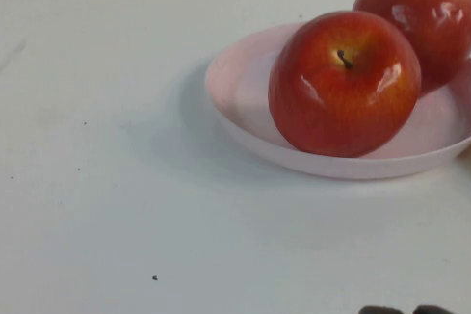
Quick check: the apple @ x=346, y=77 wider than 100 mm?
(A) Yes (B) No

(B) No

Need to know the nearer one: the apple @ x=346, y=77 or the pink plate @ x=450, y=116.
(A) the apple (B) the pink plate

(A) the apple

